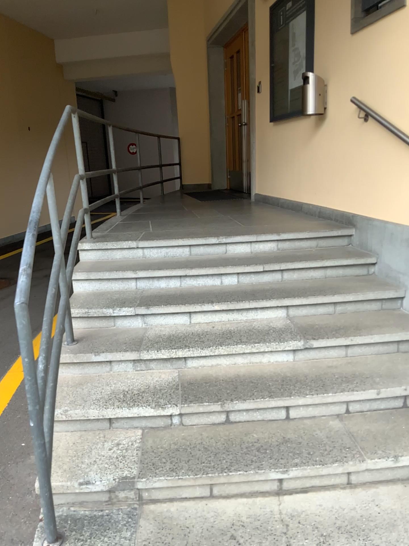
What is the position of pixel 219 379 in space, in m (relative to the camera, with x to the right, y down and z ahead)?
(0.08, 0.59, 2.36)

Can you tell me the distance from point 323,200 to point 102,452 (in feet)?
9.00

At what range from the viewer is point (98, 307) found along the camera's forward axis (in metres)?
2.83

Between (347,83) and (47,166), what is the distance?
225 centimetres

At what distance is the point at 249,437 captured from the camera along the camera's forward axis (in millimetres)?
2102

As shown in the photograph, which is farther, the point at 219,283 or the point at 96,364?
the point at 219,283

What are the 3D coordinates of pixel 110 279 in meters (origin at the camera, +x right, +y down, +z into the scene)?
(-0.63, 0.08, 3.04)

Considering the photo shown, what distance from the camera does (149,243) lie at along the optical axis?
3309 mm

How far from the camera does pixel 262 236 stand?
3.38 metres

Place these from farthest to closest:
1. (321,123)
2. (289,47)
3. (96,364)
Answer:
(289,47) → (321,123) → (96,364)

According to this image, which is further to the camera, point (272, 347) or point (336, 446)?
point (272, 347)

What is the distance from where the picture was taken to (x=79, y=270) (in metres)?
3.11

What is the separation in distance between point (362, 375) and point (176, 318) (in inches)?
43.2

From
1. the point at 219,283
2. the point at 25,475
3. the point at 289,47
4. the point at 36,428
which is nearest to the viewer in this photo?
the point at 36,428

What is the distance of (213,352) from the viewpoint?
254 cm

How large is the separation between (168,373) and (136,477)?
0.60 meters

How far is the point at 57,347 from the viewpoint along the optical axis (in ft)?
6.25

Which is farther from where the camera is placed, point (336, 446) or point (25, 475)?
point (25, 475)

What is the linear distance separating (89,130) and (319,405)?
2491 mm

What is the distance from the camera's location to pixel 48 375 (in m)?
1.77

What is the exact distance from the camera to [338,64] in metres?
3.39

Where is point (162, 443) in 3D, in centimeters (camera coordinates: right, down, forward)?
(-19, 82, 208)

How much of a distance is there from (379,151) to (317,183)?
97cm
